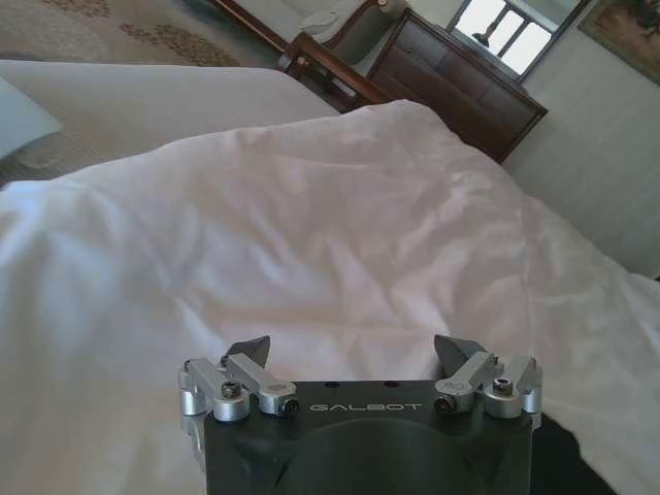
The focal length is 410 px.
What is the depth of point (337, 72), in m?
1.480
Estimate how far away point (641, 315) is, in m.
0.989
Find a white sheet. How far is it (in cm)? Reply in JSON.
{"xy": [358, 234], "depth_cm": 50.4}
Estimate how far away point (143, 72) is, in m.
0.898
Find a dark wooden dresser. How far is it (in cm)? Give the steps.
Pixel: (423, 66)
Endpoints: (386, 44), (528, 131)
Span in the image = √((528 - 386)² + (131 - 44)²) = 167 px
True span ≈ 108.5 cm
Distance = focal length · true span / span in the image = 410 · 108.5 / 167 = 266.4 cm
